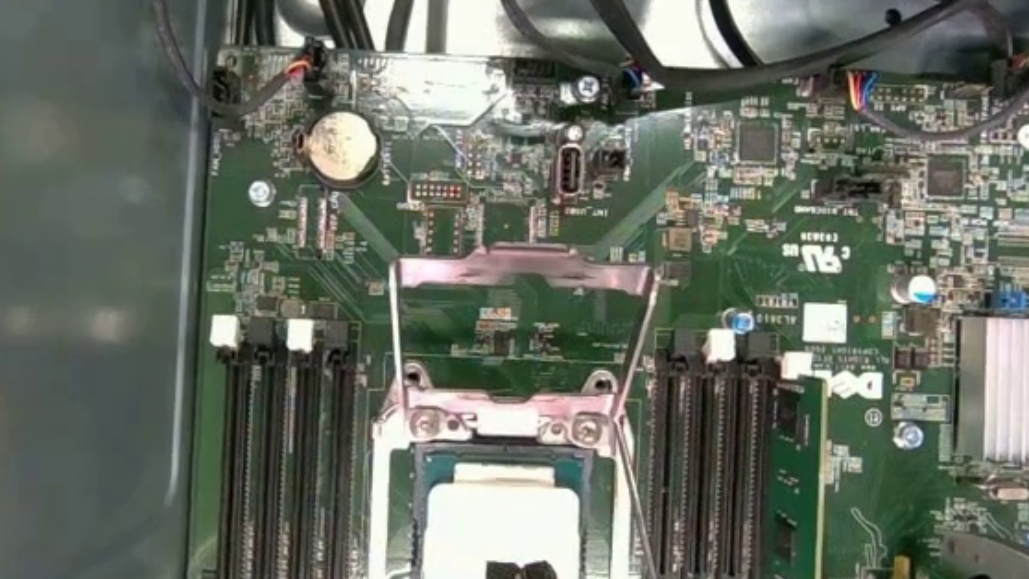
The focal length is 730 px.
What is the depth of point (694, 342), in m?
0.198
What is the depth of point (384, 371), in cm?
21.3
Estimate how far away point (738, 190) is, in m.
0.217
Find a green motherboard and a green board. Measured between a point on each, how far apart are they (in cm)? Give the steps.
Green motherboard: pixel (803, 460), depth ~ 19.1 cm
Green board: pixel (736, 198), depth ~ 21.7 cm
Gap in the image plane ~ 7.2 cm
Depth gap = 21.7 - 19.1 = 2.6 cm
Total distance = sqrt(gap in the image plane**2 + depth gap**2) = sqrt(7.2**2 + 2.6**2) = 7.7 cm
